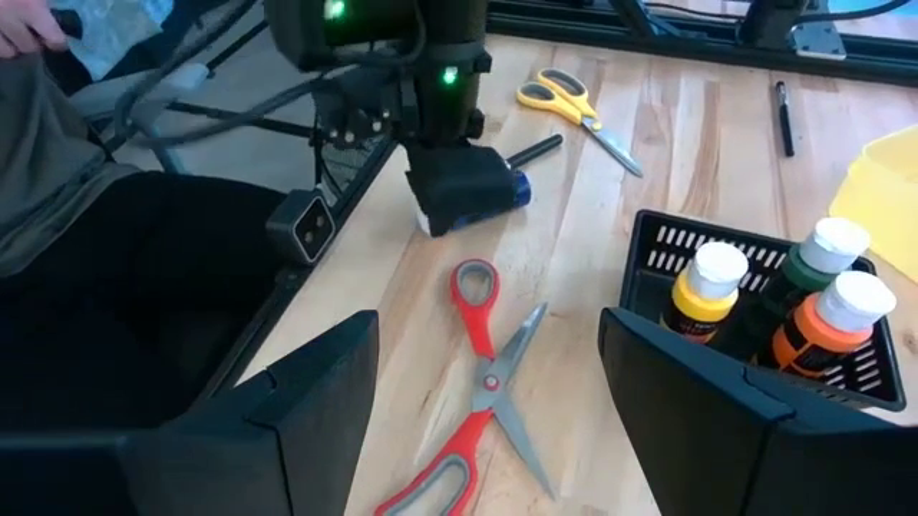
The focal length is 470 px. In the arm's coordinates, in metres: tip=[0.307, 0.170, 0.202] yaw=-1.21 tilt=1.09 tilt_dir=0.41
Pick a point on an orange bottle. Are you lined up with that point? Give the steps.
Orange bottle: pixel (826, 328)
Spot straight below the gripper: below the image
Error right in the image ≈ 0.179 m
Error up in the image ≈ 0.080 m
Image right, in the arm's axes = (cos(yaw), sin(yaw)) = (cos(-1.21), sin(-1.21)) = (0.353, -0.936)
Image up, in the arm's axes = (-sin(yaw), cos(yaw)) = (0.936, 0.353)
Move = error right × image right + error up × image up = 0.179 × (0.353, -0.936) + 0.080 × (0.936, 0.353) = (0.138, -0.139) m
New position = tip + move = (0.307, 0.170) + (0.138, -0.139) = (0.445, 0.031) m
Distance to move = √(0.138² + (-0.139)²) = 0.196 m
Lined up (within 0.02 m)? 0.196 ≥ 0.02, so no
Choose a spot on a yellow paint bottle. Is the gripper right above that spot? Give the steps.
Yellow paint bottle: pixel (706, 288)
Spot straight below the gripper: below the image
Error right in the image ≈ 0.117 m
Error up in the image ≈ 0.100 m
Image right, in the arm's axes = (cos(yaw), sin(yaw)) = (cos(-1.21), sin(-1.21)) = (0.353, -0.936)
Image up, in the arm's axes = (-sin(yaw), cos(yaw)) = (0.936, 0.353)
Move = error right × image right + error up × image up = 0.117 × (0.353, -0.936) + 0.100 × (0.936, 0.353) = (0.135, -0.074) m
New position = tip + move = (0.307, 0.170) + (0.135, -0.074) = (0.442, 0.096) m
Distance to move = √(0.135² + (-0.074)²) = 0.154 m
Lined up (within 0.02 m)? 0.154 ≥ 0.02, so no
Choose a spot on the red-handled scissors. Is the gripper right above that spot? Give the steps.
Red-handled scissors: pixel (492, 403)
Spot straight below the gripper: below the image
Error right in the image ≈ -0.008 m
Error up in the image ≈ 0.073 m
Image right, in the arm's axes = (cos(yaw), sin(yaw)) = (cos(-1.21), sin(-1.21)) = (0.353, -0.936)
Image up, in the arm's axes = (-sin(yaw), cos(yaw)) = (0.936, 0.353)
Move = error right × image right + error up × image up = -0.008 × (0.353, -0.936) + 0.073 × (0.936, 0.353) = (0.066, 0.033) m
New position = tip + move = (0.307, 0.170) + (0.066, 0.033) = (0.373, 0.203) m
Distance to move = √(0.066² + 0.033²) = 0.074 m
Lined up (within 0.02 m)? 0.074 ≥ 0.02, so no
